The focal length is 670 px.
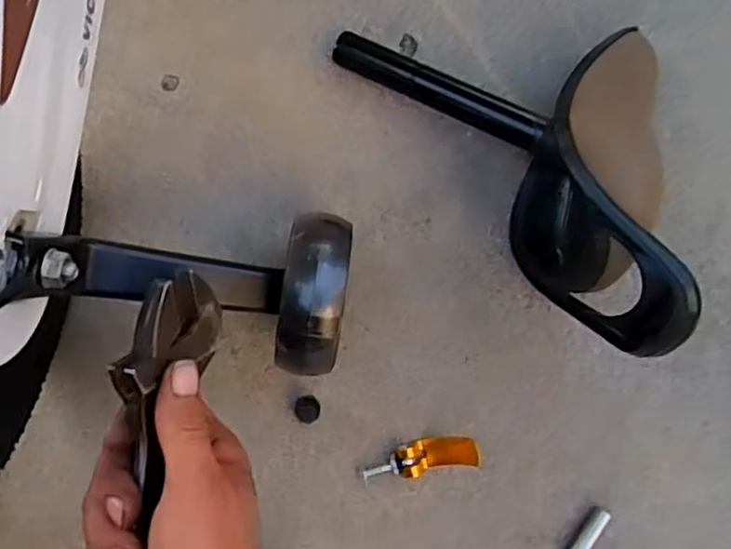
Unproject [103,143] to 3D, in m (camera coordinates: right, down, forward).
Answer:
(-0.188, -0.094, 0.482)

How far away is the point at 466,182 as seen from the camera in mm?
487

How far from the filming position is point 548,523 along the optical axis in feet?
1.608

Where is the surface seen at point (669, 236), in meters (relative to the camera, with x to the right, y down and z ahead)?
(0.221, -0.027, 0.489)

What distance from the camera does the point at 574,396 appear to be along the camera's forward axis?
490 mm

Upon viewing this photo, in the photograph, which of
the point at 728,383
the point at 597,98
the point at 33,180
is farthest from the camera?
the point at 728,383

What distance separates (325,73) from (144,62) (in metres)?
0.130

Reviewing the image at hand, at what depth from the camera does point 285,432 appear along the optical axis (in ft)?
1.577

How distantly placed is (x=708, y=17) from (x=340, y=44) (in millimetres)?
270

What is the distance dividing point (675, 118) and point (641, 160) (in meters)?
0.154

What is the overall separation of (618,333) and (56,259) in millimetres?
326

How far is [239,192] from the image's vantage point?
48.4cm

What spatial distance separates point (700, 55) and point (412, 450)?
1.173 ft

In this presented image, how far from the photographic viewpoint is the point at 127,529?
0.298 meters

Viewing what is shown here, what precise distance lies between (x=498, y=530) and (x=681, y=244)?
9.70 inches

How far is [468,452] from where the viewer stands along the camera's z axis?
45.3 cm

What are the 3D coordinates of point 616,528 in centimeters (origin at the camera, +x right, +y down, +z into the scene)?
(18.4, 18.6, 49.3)

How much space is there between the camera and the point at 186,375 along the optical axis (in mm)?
306

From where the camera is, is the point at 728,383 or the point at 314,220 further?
the point at 728,383

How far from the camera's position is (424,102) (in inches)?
18.43

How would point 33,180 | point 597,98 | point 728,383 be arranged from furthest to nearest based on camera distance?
point 728,383 > point 597,98 > point 33,180

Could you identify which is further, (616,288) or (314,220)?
(616,288)
